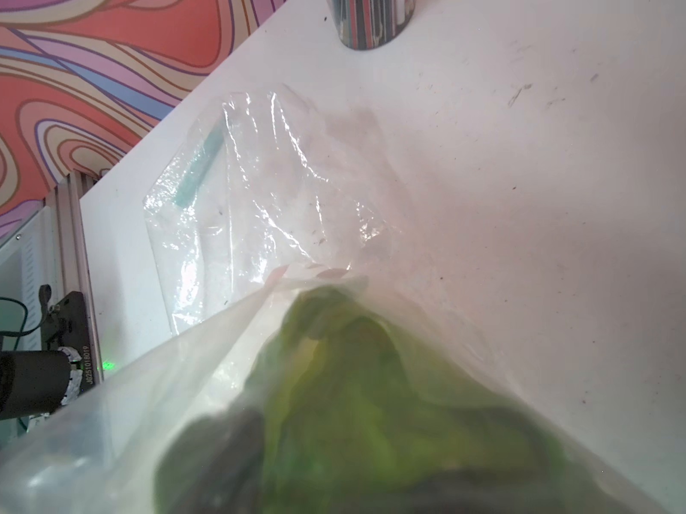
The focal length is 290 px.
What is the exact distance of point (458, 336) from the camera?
21.5 cm

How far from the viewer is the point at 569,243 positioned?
0.683ft

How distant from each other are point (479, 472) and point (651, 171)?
0.221 meters

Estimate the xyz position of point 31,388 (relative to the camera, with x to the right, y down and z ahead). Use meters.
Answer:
(-0.312, 0.123, 0.275)

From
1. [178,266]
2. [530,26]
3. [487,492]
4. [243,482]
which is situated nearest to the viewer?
[243,482]

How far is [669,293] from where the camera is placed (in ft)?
0.607

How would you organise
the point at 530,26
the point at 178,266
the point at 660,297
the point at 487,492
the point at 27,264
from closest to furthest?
the point at 487,492, the point at 660,297, the point at 530,26, the point at 178,266, the point at 27,264

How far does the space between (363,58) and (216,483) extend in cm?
35.1

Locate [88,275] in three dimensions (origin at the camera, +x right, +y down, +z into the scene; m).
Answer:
(-0.339, 0.023, 0.369)

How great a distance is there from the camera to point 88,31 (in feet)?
1.106

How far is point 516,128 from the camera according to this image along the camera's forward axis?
0.239 metres

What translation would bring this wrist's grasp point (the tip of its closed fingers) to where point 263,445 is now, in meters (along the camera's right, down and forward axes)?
(-0.038, 0.040, 0.052)

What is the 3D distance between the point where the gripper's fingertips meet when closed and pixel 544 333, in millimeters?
173

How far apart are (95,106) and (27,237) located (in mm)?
224

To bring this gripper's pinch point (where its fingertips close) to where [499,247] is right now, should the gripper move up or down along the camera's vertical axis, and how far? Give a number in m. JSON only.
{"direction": "up", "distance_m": 0.057}

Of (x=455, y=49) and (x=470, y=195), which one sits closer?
(x=470, y=195)

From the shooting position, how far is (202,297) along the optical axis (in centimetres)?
29.8

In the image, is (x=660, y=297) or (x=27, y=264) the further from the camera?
(x=27, y=264)

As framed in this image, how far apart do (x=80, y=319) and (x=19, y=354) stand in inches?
2.47

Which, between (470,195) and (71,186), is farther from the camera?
(71,186)

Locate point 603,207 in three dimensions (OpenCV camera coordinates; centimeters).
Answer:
(18.0, -3.2, 20.7)

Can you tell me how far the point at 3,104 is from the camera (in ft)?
1.120

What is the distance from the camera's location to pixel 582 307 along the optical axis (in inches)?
7.74

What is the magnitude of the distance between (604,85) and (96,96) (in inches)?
22.53

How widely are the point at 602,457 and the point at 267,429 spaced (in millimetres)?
196

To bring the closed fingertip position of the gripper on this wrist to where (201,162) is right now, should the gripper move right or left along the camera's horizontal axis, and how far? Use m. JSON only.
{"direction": "left", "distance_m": 0.170}

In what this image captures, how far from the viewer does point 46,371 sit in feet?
0.946
